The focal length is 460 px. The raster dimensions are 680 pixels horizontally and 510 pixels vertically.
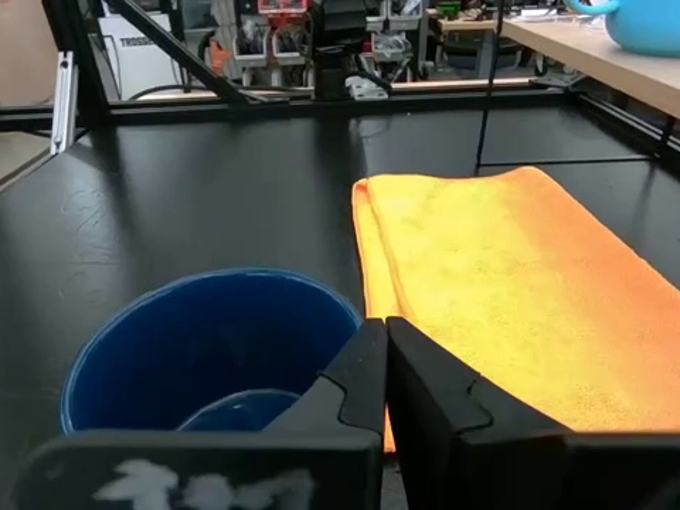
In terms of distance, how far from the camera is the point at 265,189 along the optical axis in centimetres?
48.6

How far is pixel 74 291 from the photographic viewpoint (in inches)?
13.81

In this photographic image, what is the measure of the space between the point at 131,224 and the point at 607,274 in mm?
409

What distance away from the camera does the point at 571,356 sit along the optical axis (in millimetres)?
268

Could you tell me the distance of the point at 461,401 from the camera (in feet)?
0.209

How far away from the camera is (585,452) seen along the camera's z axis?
0.033 metres

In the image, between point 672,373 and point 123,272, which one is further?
point 123,272

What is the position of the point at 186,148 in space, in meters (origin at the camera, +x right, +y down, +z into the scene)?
(-0.203, -0.141, 0.598)

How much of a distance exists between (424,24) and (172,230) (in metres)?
2.749

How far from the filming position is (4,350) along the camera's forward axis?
298 mm

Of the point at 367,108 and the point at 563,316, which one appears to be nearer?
the point at 563,316

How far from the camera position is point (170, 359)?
21.2cm

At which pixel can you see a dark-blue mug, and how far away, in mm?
[213,353], 229 mm

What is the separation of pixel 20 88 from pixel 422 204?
3915mm

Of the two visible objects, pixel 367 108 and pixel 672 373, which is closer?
pixel 672 373

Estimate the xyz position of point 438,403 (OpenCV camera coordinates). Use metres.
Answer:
(0.014, 0.021, 0.064)

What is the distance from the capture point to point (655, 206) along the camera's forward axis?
1.390 ft

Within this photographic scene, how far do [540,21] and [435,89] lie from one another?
316 millimetres
